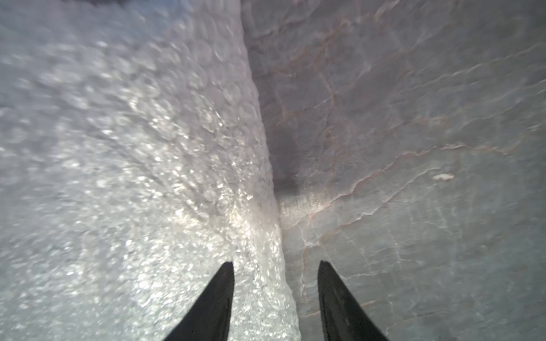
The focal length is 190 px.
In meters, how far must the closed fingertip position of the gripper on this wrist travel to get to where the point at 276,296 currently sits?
0.07

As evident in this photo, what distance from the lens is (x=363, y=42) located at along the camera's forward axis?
3.93 inches

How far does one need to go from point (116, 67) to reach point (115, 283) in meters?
0.14

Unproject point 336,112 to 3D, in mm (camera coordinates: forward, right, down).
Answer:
(110, 36, -28)

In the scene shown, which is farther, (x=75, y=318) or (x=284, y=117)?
(x=75, y=318)

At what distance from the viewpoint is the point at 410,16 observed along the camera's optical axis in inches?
3.83

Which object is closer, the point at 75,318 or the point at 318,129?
the point at 318,129

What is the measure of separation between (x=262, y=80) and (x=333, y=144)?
53 millimetres

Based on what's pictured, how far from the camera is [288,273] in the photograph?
142 millimetres

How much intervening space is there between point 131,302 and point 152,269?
0.03 m

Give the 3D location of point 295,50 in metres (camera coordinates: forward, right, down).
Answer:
(0.099, 0.011, -0.056)

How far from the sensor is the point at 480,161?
0.12 metres

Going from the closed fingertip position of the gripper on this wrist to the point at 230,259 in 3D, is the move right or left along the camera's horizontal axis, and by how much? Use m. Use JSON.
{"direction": "left", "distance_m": 0.032}

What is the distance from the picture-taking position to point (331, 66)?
102mm

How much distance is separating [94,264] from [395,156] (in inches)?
8.33

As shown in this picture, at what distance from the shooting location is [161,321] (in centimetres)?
15.0

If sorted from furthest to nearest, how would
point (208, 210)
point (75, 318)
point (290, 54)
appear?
point (75, 318) > point (208, 210) > point (290, 54)

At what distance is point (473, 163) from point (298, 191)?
113 millimetres

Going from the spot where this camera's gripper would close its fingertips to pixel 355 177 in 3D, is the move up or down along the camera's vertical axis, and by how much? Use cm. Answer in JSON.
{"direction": "up", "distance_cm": 4.4}

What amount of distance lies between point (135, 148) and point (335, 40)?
123mm

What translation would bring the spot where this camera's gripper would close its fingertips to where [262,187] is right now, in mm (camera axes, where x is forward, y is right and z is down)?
(26, -8, -38)

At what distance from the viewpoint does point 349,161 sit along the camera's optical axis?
0.389ft

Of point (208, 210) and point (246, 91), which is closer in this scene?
point (246, 91)

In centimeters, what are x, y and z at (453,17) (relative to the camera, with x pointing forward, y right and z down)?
(9.8, 9.2, -7.1)

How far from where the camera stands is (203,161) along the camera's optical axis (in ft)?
0.38

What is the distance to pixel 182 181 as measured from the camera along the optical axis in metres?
0.12

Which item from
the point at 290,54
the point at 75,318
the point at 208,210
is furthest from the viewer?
the point at 75,318
